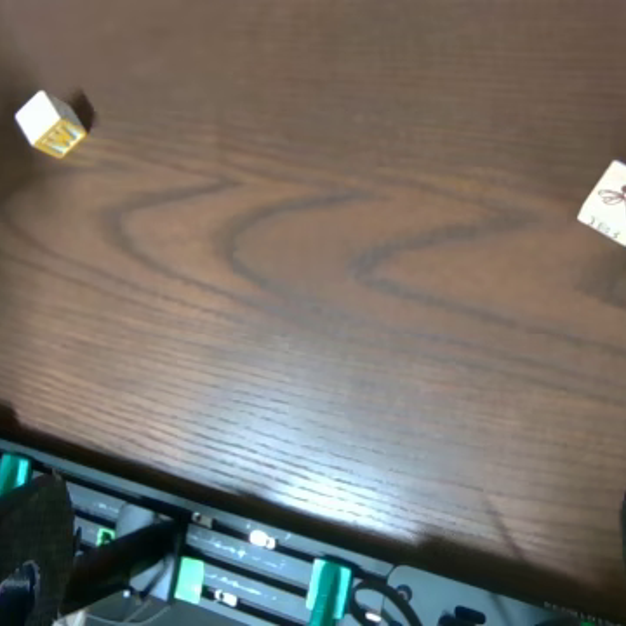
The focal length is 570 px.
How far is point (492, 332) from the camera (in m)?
0.327
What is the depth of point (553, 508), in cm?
30.7
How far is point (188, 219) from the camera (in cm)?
39.3
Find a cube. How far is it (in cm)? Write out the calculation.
Position in the image: (49, 120)
Endpoints: (31, 144), (68, 107)
Span in the image = sqrt((68 - 31)^2 + (144 - 107)^2) = 52 px
Real span ≈ 3.8 cm
Distance = focal length * real span / span in the image = 570 * 3.8 / 52 = 41.7 cm
